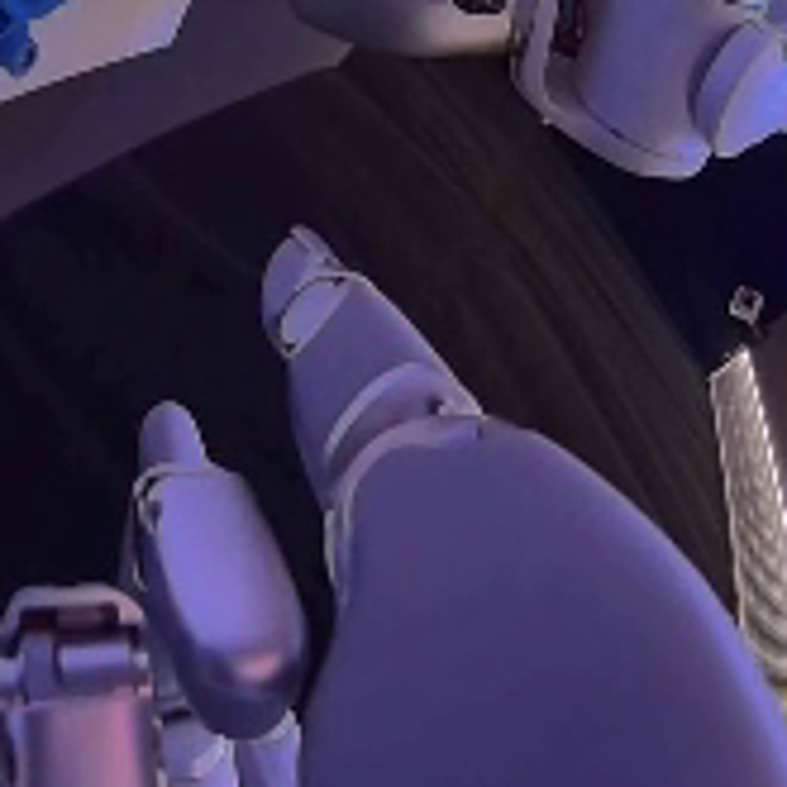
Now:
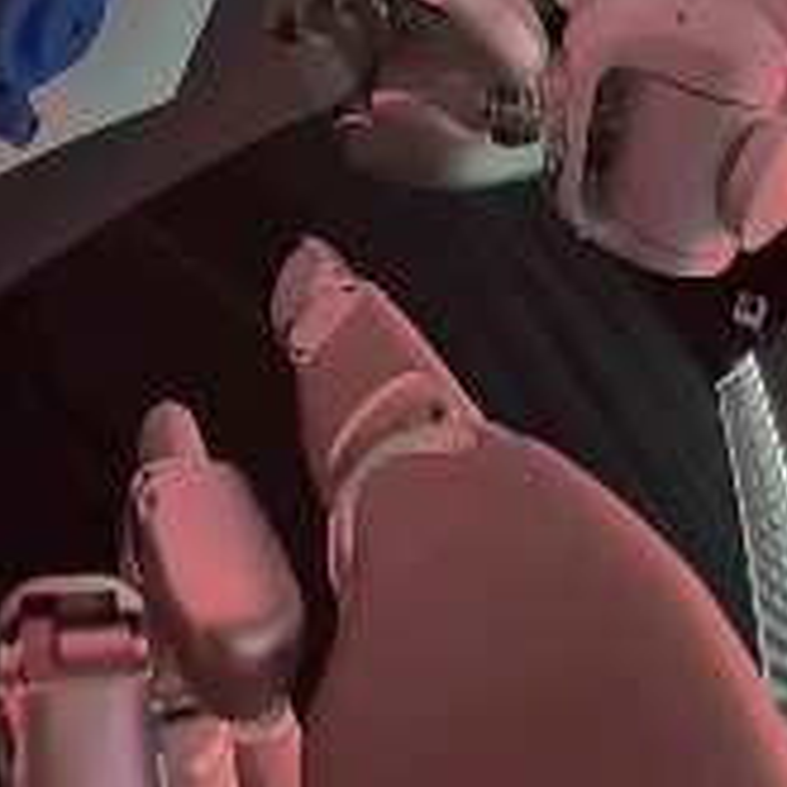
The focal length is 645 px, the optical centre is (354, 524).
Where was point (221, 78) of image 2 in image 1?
[219, 27]
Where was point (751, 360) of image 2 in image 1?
[744, 354]
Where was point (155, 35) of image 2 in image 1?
out of view
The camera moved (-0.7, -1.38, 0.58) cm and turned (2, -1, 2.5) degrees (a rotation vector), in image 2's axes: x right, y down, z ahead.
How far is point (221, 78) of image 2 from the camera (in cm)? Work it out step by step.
Same point in image 1: (219, 27)
Lens distortion: too large to triangulate
Depth ≈ 43.1 cm
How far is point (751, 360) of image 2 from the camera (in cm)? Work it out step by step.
Same point in image 1: (744, 354)
Lens distortion: too large to triangulate
Depth ≈ 282.6 cm
